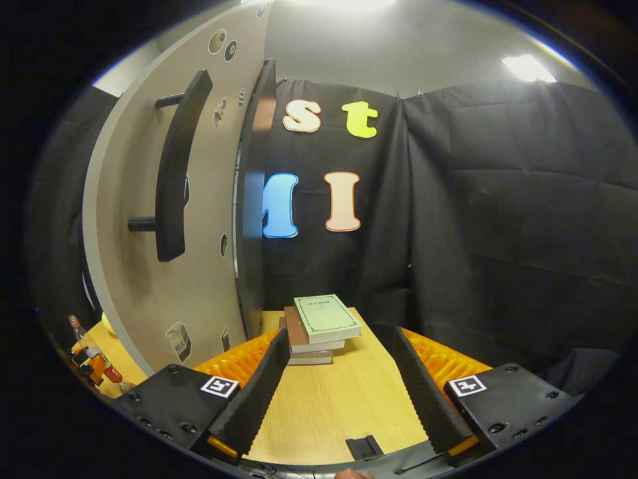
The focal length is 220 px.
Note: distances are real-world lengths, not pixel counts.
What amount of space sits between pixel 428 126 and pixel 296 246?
0.874 m

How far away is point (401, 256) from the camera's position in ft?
2.963

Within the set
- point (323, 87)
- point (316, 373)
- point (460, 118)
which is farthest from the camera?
point (323, 87)

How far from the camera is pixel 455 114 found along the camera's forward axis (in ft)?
2.108

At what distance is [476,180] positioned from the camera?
0.611 metres

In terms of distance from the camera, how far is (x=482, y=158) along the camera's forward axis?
1.888ft

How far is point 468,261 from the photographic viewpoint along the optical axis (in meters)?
0.656

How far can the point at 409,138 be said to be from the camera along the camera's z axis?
2.895 ft

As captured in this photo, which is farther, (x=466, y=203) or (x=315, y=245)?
(x=315, y=245)

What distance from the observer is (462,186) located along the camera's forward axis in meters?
0.665

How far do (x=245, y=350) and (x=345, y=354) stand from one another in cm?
54.2

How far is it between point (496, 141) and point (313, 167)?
765mm

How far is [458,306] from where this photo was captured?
0.671 meters

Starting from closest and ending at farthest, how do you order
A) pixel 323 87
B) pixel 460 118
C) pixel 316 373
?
pixel 316 373 → pixel 460 118 → pixel 323 87

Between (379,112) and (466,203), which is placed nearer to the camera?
(466,203)

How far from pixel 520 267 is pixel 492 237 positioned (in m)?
0.167

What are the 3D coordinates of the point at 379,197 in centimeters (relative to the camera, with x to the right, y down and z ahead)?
(27.3, -21.6, 92.2)

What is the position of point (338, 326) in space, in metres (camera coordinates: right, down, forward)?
(0.050, 0.272, 0.544)

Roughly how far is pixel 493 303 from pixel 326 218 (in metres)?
0.775

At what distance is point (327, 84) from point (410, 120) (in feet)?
1.629

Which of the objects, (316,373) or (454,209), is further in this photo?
(454,209)

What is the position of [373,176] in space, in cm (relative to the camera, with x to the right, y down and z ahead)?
(24.9, -33.4, 93.0)

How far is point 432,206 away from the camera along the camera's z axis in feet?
2.576
